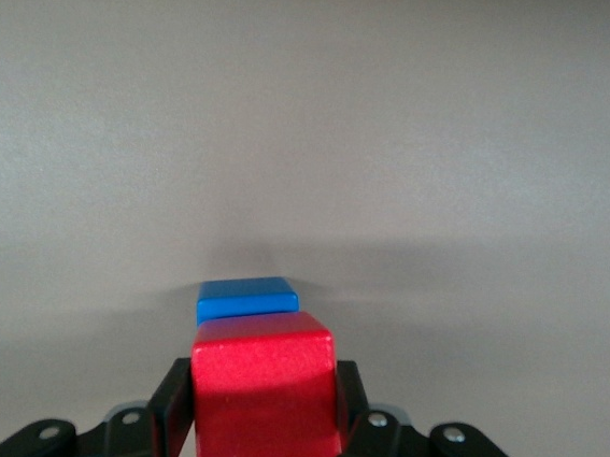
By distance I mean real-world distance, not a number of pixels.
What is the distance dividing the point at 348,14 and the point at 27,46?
0.180m

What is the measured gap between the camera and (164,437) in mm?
118

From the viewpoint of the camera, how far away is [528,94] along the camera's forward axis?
273 millimetres

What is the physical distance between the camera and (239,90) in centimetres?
24.1

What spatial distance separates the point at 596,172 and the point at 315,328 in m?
0.248

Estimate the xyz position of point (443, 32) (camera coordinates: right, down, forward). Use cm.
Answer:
(8.6, -12.2, 26.1)

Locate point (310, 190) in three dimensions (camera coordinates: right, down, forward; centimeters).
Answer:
(0.3, -2.3, 25.1)

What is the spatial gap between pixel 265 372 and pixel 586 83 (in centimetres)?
28.5

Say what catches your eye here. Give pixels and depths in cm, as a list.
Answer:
- blue cube (247, 299): 19.5 cm
- red block (264, 410): 14.3 cm

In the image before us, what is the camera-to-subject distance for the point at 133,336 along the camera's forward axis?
238 millimetres

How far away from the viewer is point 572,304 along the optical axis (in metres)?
0.289

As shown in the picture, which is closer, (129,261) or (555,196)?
(129,261)

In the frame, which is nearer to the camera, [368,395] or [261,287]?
[261,287]

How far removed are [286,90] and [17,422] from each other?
0.244 m

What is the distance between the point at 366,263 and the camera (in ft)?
0.854

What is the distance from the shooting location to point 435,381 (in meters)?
0.273

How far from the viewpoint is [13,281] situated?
8.85 inches

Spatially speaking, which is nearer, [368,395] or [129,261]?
[129,261]
